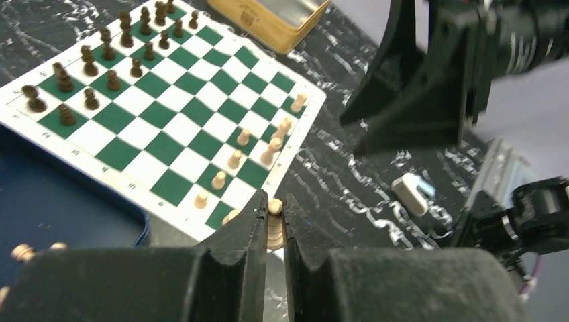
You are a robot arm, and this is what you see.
(1) Who is nearer to the camera, point (476, 230) or point (538, 15)?
Solution: Closer: point (538, 15)
(2) What is the Euclidean distance between point (538, 15) and point (476, 230)?
Solution: They're about 383 millimeters apart.
(3) depth from camera for point (186, 290)
Solution: 33 millimeters from the camera.
(4) Identify whichever of point (122, 192) and point (186, 97) lies farther from the camera.
Solution: Point (186, 97).
(5) Not the pixel distance, the real one: how far is point (186, 97) from point (167, 189)?
Solution: About 142 millimeters.
(6) Please compute the straight-line distance between point (122, 192) and point (139, 95).
Solution: About 140 millimeters apart.
(7) What depth would a depth sensor at the camera report for point (167, 189)?
Solution: 341 millimeters from the camera.
